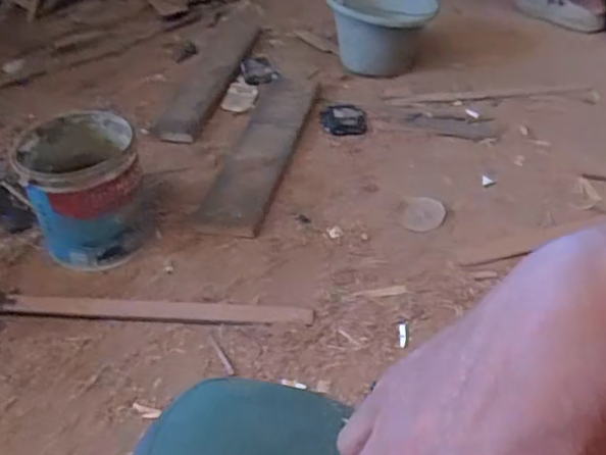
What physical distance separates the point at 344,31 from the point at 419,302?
0.827 metres

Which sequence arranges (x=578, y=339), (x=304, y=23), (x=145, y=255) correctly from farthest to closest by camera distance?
(x=304, y=23), (x=145, y=255), (x=578, y=339)

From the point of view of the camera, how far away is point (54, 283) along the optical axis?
994mm

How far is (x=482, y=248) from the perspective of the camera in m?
1.023

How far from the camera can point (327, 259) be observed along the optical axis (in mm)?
1019

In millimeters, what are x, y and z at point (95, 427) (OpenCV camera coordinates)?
(-268, 259, 794)

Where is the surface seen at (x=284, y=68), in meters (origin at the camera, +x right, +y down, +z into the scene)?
(-0.050, -0.418, 1.618)

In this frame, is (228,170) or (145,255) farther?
(228,170)

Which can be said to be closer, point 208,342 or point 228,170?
point 208,342

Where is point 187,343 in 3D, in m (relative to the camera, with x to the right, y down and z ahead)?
(-0.169, 0.169, 0.898)

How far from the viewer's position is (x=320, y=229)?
3.550 feet

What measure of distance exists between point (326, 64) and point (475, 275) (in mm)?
854

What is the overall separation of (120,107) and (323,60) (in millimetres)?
542

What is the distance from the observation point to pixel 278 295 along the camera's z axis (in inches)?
37.26

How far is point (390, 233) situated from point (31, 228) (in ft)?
2.089

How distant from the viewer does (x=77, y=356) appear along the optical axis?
2.906 feet

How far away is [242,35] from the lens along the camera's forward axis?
1.693 meters

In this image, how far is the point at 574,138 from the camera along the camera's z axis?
4.312 feet

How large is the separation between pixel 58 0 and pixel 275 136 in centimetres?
143.9

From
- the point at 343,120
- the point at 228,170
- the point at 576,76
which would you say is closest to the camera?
the point at 228,170

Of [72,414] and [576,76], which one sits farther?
[576,76]

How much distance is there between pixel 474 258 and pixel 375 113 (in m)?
0.511

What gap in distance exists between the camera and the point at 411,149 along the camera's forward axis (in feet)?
4.240
